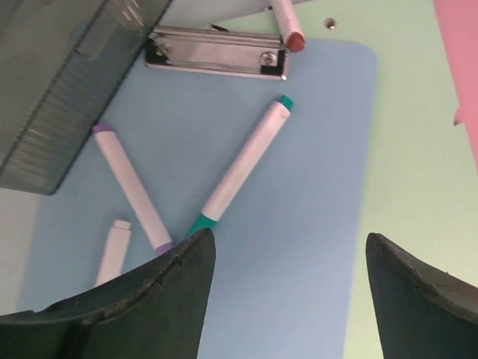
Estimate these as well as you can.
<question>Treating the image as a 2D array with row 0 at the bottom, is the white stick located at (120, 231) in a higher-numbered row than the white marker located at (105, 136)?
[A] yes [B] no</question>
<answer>[B]</answer>
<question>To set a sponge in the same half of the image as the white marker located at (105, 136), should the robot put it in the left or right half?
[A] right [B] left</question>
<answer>[B]</answer>
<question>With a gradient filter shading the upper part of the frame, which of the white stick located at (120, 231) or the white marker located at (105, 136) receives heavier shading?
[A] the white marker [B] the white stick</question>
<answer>[A]</answer>
